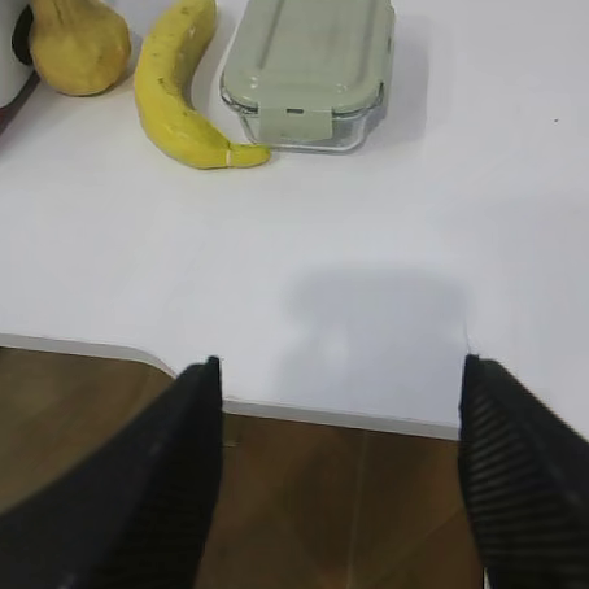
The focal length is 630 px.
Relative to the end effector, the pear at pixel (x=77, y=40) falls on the left.
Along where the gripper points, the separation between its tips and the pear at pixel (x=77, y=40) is 15 in.
